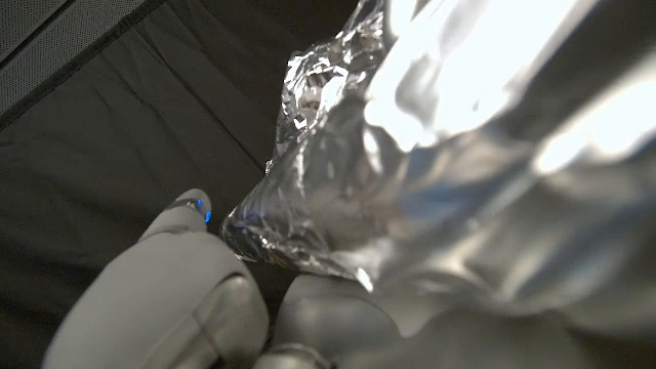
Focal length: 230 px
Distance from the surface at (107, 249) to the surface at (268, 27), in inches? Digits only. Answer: 23.4
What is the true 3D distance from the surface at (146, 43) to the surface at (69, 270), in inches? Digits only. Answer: 20.1
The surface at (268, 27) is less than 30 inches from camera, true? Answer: Yes.
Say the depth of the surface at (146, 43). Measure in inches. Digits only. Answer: 22.0
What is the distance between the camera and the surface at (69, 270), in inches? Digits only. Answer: 19.8
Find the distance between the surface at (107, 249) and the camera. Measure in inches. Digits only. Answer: 19.9
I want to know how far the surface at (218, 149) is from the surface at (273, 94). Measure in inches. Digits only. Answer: 6.6
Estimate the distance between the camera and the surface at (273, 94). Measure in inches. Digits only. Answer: 20.7
